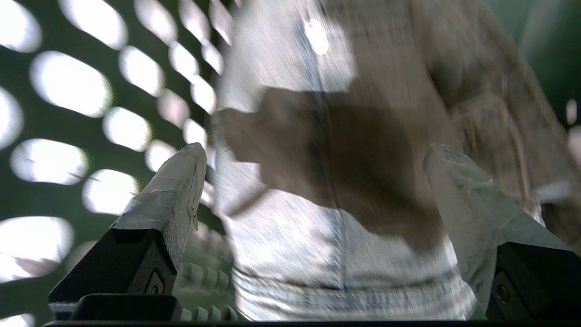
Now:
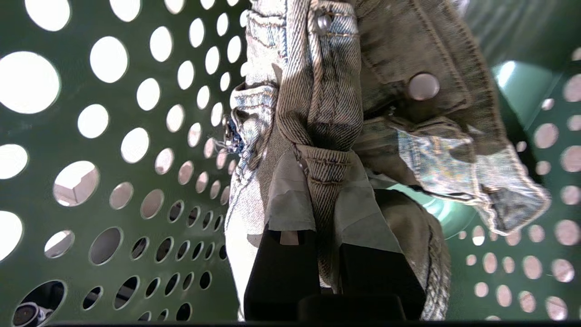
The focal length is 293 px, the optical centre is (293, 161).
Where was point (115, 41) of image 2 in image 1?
[80, 63]
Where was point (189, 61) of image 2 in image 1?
[175, 93]
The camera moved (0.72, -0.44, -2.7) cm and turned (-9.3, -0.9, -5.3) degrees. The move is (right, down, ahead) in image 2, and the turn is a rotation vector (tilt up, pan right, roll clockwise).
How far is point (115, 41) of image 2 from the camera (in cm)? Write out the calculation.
Same point in image 1: (80, 63)
Lens distortion: small
With the camera's turn undone = (80, 63) rotated by (9.3, 0.9, 5.3) degrees = (84, -13)
Shift in y = -13 - 41 = -54 px
Pixels from centre = -13 - 161 = -174 px
Depth = (focal length × move down - pixels from centre × move ahead) / shift = (293 × (-0.44) - (-174) × (-2.7)) / (-54) = (-128.92 - 469.8) / (-54) = -598.72 / (-54) = 11.1 cm
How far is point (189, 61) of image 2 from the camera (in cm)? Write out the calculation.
Same point in image 1: (175, 93)
Lens distortion: small
With the camera's turn undone = (175, 93) rotated by (9.3, 0.9, 5.3) degrees = (183, 30)
Shift in y = 30 - 61 = -31 px
Pixels from centre = 30 - 161 = -131 px
Depth = (focal length × move down - pixels from centre × move ahead) / shift = (293 × (-0.44) - (-131) × (-2.7)) / (-31) = (-128.92 - 353.7) / (-31) = -482.62 / (-31) = 15.6 cm
